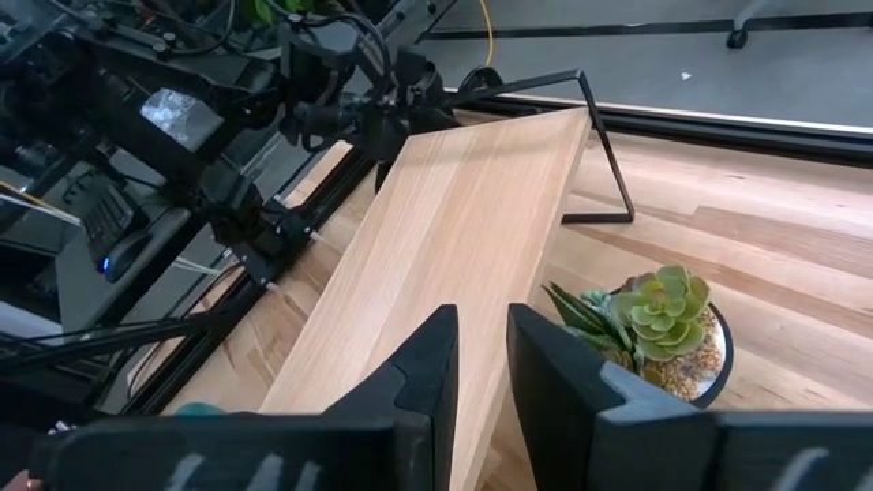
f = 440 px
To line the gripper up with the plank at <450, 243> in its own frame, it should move 0.7 centimeters left and 6.3 centimeters down.
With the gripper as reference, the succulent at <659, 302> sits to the right.
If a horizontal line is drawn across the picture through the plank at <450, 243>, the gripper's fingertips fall below it.
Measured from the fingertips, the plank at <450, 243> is 23.9 centimeters away.
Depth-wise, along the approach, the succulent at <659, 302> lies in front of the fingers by 17.9 centimeters.
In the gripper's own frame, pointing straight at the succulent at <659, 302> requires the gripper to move down.
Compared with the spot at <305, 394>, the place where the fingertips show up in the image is higher.
